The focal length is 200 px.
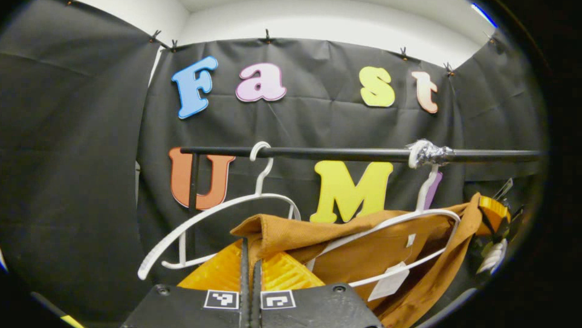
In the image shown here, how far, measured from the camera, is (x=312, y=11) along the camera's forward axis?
1.083 m

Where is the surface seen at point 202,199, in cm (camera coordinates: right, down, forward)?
(-33.6, 16.0, 68.7)

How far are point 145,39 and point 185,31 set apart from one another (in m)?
0.887

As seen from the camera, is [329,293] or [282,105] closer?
[329,293]

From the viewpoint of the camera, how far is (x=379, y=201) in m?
0.693

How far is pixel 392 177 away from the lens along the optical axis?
2.311ft

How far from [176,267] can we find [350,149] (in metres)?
0.245

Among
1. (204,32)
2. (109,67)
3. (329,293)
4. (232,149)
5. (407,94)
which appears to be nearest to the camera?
(329,293)

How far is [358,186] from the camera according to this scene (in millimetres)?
691

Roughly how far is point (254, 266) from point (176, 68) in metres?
0.984

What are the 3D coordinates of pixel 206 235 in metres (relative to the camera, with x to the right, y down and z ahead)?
(-0.320, 0.330, 0.679)

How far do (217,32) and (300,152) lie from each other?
60.24 inches

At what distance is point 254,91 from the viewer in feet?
2.341

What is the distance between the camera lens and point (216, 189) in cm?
69.0

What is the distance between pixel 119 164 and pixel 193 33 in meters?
1.376

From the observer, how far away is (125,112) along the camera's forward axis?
0.551m

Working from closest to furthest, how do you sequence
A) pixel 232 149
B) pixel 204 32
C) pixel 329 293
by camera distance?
pixel 329 293, pixel 232 149, pixel 204 32

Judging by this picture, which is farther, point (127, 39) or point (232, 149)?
point (127, 39)

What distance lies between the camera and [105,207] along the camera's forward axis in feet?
1.555

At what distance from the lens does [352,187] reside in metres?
0.690

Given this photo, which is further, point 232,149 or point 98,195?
point 98,195

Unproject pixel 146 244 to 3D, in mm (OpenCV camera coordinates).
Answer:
(-666, 463, 673)

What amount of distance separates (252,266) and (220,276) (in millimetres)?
23
